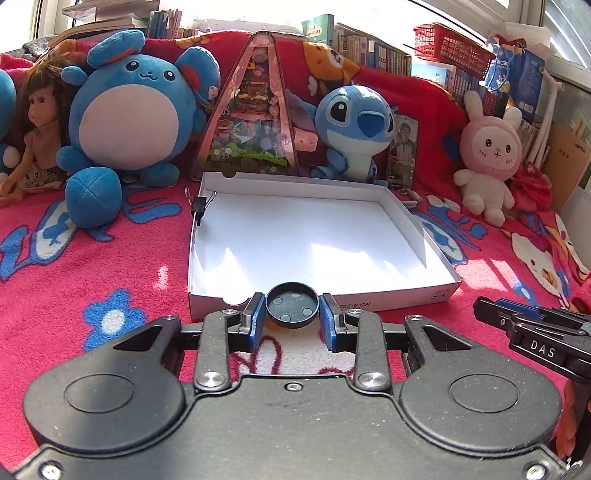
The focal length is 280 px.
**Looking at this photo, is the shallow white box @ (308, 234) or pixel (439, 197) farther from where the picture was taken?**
pixel (439, 197)

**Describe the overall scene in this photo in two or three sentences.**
Plush toys, including blue characters and a pink-and-white bunny, sit with a doll along the back of a bright pink-red blanket with cartoon patterns. A shallow white box lies open in the middle, and books and baskets stand behind by the windows. A black gripper reaches in from the bottom of the view.

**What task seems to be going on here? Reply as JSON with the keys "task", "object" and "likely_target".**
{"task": "pick and place", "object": "round black disc-like object", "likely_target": "shallow white box"}

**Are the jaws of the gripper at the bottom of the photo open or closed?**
Partly open, around a round black object

